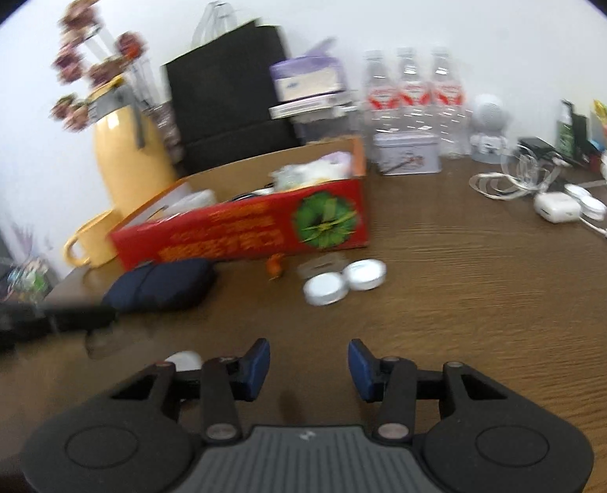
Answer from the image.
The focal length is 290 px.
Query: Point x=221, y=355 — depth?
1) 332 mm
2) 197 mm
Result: 2)
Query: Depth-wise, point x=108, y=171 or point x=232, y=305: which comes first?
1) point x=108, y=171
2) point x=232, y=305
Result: 2)
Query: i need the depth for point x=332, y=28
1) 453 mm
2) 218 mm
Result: 1)
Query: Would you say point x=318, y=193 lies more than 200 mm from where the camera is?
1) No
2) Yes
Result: 2)
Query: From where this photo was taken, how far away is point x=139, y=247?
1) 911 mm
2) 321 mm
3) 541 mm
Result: 2)
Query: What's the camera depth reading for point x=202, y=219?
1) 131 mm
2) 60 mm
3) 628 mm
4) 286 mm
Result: 4)
